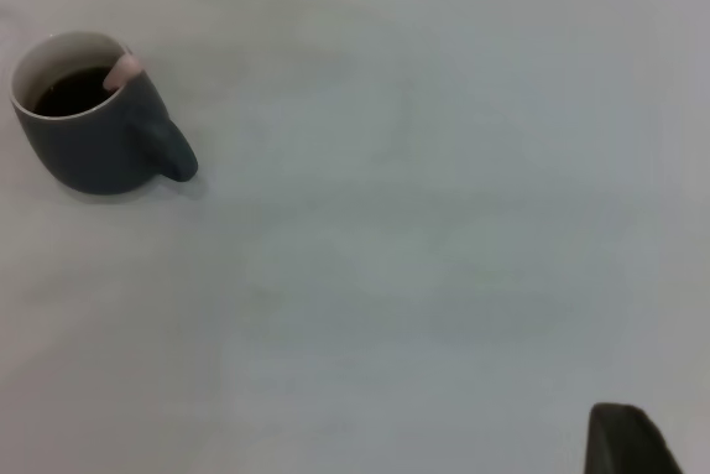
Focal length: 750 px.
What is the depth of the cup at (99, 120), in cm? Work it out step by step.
Physical span ≈ 9.5 cm
Edge pixels: (39, 156), (155, 87)
Span in pixels = √((155 − 39)² + (156 − 87)²) = 135 px
Distance = focal length × physical span / span in pixels = 750 × 9.5 / 135 = 52.8 cm
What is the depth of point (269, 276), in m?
0.536
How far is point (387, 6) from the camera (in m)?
0.672
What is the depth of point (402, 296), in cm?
53.1
